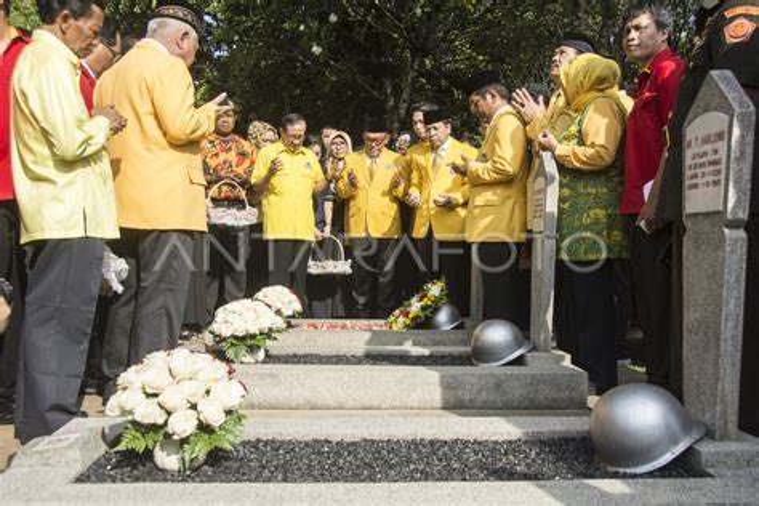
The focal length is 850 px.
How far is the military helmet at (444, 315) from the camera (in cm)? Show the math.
Opposite edges: (427, 321), (462, 321)
Actual span ≈ 33.8 cm
Span in the image = 462 - 427 = 35 px
Depth = focal length * actual span / span in the image = 850 * 33.8 / 35 = 820.9 cm
